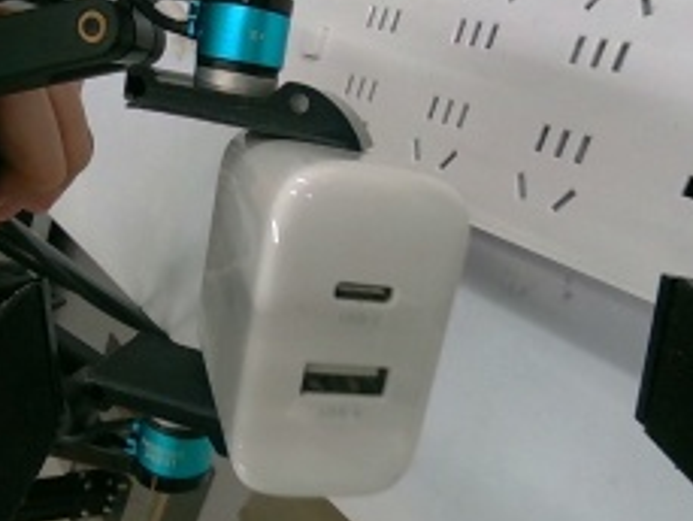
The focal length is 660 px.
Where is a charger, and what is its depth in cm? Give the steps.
Position in the image: (337, 240)
Edge pixels: (296, 494), (352, 157)
Apparent span = √((352 − 296)² + (494 − 157)²) = 342 px
Actual span ≈ 3.8 cm
Depth = focal length × actual span ÷ apparent span = 660 × 3.8 ÷ 342 = 7.3 cm
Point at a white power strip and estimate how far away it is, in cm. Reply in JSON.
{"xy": [649, 92], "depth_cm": 16.5}
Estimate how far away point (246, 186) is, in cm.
7.8
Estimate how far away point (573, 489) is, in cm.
20.0
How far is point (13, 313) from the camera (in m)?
0.104
